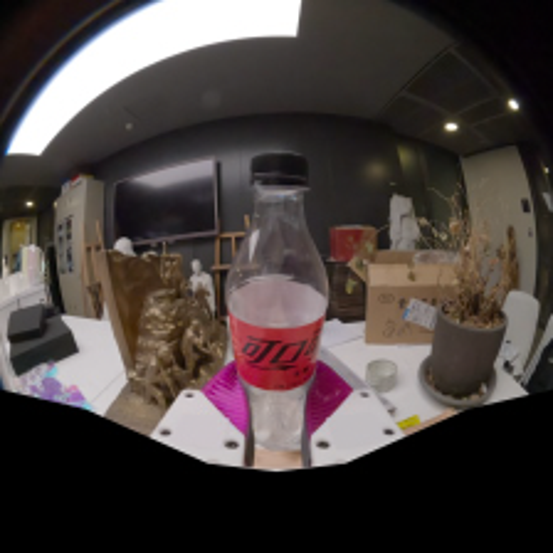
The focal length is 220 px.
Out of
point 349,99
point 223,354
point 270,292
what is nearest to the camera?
point 270,292

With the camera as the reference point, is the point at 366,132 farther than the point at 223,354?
Yes

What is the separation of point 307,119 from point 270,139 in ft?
1.805

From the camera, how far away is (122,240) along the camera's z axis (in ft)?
6.452

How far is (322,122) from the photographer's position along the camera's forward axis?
82.23 inches

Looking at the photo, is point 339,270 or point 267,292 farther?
point 339,270

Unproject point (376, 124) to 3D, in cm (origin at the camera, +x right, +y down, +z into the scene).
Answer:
(131.0, -200.2, 209.6)

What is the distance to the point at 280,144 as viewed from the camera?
2122mm

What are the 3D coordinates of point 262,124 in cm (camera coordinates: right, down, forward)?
(-17.6, -177.0, 207.6)

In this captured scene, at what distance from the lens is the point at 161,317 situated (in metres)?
0.473

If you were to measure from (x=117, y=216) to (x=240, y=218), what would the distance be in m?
1.661

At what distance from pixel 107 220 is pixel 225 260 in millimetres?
1872

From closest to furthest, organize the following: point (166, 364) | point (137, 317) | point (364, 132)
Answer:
point (166, 364), point (137, 317), point (364, 132)

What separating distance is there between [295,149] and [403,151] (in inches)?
68.10

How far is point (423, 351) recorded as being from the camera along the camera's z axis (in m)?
0.559

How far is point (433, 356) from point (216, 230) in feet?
7.099

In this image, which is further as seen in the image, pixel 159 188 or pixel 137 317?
pixel 159 188

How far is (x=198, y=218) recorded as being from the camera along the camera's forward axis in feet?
7.063

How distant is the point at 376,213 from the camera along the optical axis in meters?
2.267

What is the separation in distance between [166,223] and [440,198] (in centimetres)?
388.6

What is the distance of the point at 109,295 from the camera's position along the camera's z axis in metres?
0.374

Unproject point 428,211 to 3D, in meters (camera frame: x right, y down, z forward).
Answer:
(2.253, -0.962, 2.533)

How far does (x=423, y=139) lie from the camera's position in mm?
2316
